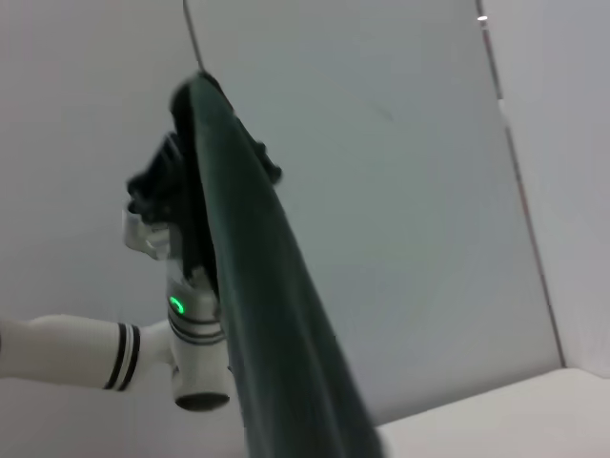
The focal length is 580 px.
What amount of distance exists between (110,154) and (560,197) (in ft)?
1.911

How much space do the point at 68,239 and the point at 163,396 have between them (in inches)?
9.56

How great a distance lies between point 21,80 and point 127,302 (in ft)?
1.020

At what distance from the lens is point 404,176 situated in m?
0.798

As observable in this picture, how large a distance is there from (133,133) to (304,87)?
0.232 m

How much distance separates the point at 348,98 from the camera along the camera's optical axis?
0.785 meters

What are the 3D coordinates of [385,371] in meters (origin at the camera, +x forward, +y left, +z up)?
(0.806, -0.103, -0.197)

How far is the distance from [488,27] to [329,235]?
354mm

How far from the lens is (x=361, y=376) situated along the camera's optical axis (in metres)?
0.802

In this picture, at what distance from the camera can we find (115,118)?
0.752 metres

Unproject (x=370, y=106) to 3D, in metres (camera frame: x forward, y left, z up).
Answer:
(0.788, -0.080, 0.169)

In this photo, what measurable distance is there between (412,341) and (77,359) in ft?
1.560

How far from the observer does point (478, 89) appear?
0.805m

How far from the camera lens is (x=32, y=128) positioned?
2.422 ft

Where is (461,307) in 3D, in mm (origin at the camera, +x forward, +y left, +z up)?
(818, -212, -109)

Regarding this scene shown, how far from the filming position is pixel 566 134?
27.45 inches

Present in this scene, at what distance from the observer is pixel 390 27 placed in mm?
786

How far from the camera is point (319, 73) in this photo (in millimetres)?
780
